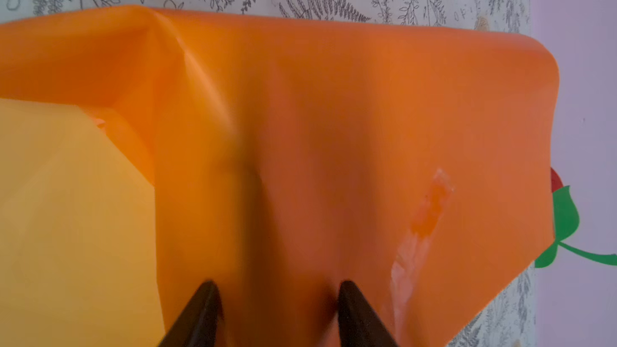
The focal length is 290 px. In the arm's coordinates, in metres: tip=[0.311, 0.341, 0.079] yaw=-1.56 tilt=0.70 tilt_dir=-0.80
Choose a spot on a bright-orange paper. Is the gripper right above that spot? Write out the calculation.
Bright-orange paper: pixel (339, 152)
Going straight down, the gripper lands at: (273, 300)
Error right in the picture ≈ 0.018 m
Error up in the picture ≈ 0.046 m
Picture right, in the arm's axes = (cos(yaw), sin(yaw)) = (cos(-1.56), sin(-1.56)) = (0.011, -1.000)
Picture up, in the arm's axes = (-sin(yaw), cos(yaw)) = (1.000, 0.011)
Move = error right × picture right + error up × picture up = 0.018 × (0.011, -1.000) + 0.046 × (1.000, 0.011) = (0.046, -0.017) m
New position = tip + move = (0.311, 0.341) + (0.046, -0.017) = (0.357, 0.324) m
Length of the move = √(0.046² + (-0.017)²) = 0.049 m
Lined up (within 0.02 m)? 0.049 ≥ 0.02, so no
